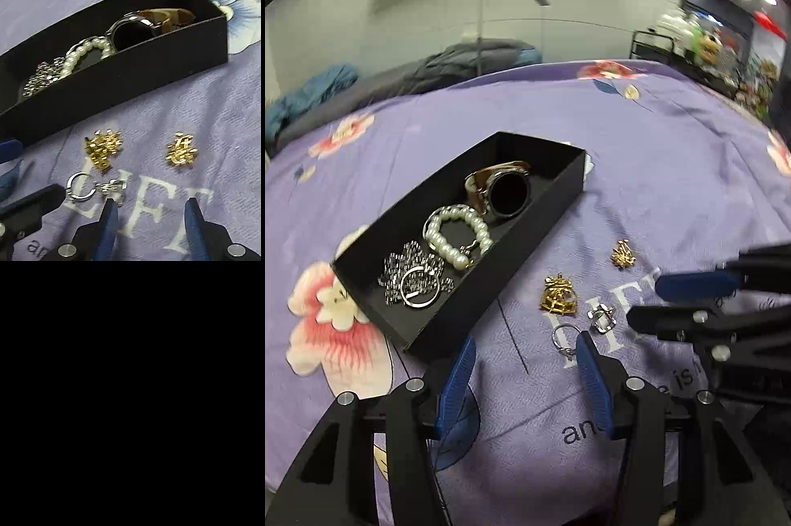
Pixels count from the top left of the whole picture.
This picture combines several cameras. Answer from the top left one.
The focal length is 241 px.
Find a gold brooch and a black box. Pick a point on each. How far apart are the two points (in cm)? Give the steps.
Gold brooch: pixel (103, 146), depth ~ 16.0 cm
Black box: pixel (111, 85), depth ~ 16.1 cm
Difference across the image ~ 4.2 cm
Depth difference = 16.1 - 16.0 = 0.1 cm
Distance = sqrt(difference across the image**2 + depth difference**2) = sqrt(4.2**2 + 0.1**2) = 4.2 cm
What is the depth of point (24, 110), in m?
0.152
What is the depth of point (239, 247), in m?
0.077
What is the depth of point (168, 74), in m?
0.165
